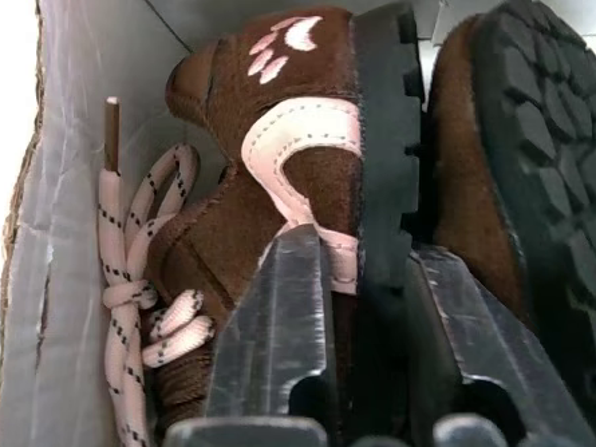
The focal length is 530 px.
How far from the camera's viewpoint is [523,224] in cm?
9.4

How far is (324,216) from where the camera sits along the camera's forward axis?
0.103m

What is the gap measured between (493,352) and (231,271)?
0.222 feet

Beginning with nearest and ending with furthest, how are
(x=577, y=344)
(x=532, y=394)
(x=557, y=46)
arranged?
(x=532, y=394)
(x=577, y=344)
(x=557, y=46)

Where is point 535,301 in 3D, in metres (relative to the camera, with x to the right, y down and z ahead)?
(0.042, 0.014, 0.091)

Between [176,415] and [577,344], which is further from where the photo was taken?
[176,415]

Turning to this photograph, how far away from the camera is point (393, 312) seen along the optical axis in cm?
9.5

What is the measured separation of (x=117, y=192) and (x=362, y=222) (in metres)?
0.068

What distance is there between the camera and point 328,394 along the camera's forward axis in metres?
0.064

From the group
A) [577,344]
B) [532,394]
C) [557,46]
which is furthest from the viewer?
[557,46]

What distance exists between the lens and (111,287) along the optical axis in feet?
0.435

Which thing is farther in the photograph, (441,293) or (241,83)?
(241,83)

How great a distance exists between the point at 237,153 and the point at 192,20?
0.087 m

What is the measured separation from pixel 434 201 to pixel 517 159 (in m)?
0.018

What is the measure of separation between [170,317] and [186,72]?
6.0 centimetres

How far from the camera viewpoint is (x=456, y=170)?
0.105 metres

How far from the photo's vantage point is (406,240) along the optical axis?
96 millimetres

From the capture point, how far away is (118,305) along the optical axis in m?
0.132

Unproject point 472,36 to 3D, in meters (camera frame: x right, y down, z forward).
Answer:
(0.039, -0.041, 0.115)

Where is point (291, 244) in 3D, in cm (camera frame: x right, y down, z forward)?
(-0.1, 0.4, 9.6)

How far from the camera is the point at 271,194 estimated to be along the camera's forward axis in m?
0.116

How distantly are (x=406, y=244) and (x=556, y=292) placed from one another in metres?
0.027
